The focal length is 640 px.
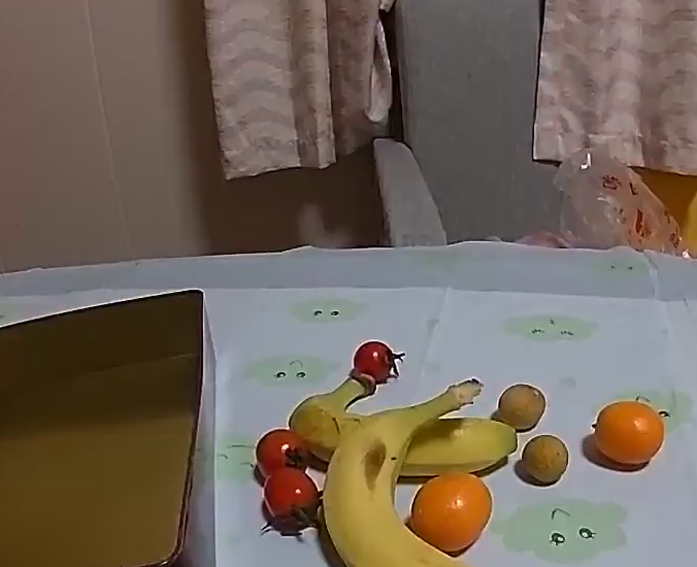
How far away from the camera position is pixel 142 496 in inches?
12.82

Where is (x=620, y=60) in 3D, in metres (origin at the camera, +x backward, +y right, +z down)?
(-1.023, 0.470, -0.426)

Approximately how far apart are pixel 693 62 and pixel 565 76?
233 mm

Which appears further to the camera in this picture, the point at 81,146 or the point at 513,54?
the point at 81,146

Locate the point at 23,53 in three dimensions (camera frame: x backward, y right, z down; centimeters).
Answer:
(-130.9, -78.0, -58.6)

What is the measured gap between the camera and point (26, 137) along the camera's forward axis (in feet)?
4.563

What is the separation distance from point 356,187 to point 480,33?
1.627 feet

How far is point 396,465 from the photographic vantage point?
28.4 centimetres

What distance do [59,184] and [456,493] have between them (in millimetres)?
1445

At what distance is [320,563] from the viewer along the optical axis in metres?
0.269

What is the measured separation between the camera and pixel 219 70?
1.135 meters

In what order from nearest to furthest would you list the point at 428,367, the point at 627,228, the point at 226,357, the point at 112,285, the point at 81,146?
the point at 428,367
the point at 226,357
the point at 112,285
the point at 627,228
the point at 81,146

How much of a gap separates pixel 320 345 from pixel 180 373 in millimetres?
105

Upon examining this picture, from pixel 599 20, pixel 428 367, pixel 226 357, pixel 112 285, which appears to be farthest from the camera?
pixel 599 20

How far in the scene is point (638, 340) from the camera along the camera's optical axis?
431 mm

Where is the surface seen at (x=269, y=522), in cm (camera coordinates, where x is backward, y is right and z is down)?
(-29.7, -4.1, 11.7)

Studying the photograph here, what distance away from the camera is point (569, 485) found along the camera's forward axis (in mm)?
301

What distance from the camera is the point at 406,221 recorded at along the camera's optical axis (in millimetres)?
762

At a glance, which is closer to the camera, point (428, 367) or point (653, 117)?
point (428, 367)

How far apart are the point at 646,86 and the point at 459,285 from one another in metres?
0.750

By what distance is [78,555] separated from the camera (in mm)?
285

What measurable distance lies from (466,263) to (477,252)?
0.097ft

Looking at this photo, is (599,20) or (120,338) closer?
(120,338)
